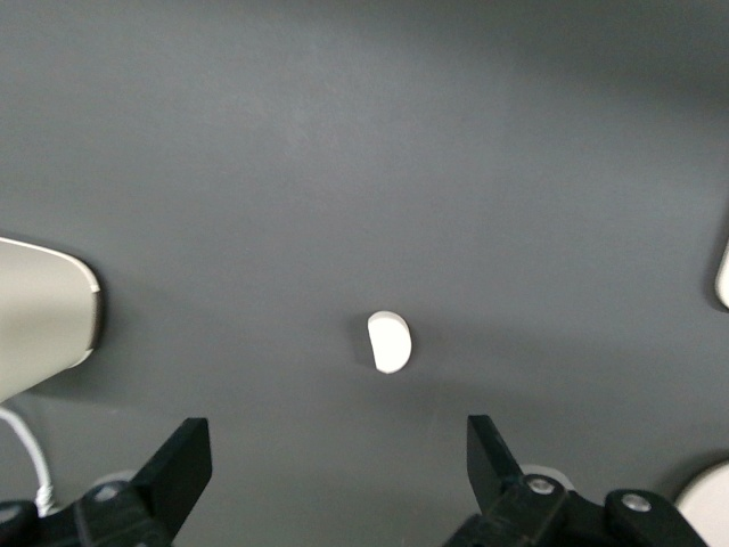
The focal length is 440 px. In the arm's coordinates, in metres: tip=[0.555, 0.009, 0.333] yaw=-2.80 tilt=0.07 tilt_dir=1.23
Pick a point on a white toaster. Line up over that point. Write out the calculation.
White toaster: pixel (40, 313)
Where the gripper would land: (371, 292)
Offset right in the image ≈ -0.308 m
Offset up in the image ≈ 0.001 m
Image right, in the arm's axes = (cos(yaw), sin(yaw)) = (cos(-2.80), sin(-2.80)) = (-0.942, -0.335)
Image up, in the arm's axes = (-sin(yaw), cos(yaw)) = (0.335, -0.942)
Move = offset right × image right + offset up × image up = -0.308 × (-0.942, -0.335) + 0.001 × (0.335, -0.942) = (0.290, 0.102) m
Goal = tip + move = (0.555, 0.009) + (0.290, 0.102) = (0.845, 0.111) m
Distance to move = √(0.290² + 0.102²) = 0.307 m
Lined up before the move (within 0.02 m)? 0.307 ≥ 0.02, so no
